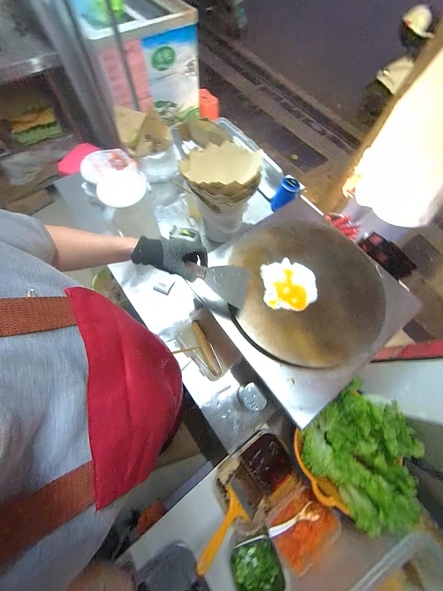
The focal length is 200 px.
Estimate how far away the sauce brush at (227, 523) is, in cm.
45.6
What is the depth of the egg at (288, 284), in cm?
50.0
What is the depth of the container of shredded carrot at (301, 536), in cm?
49.4
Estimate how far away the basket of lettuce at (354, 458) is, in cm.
49.0
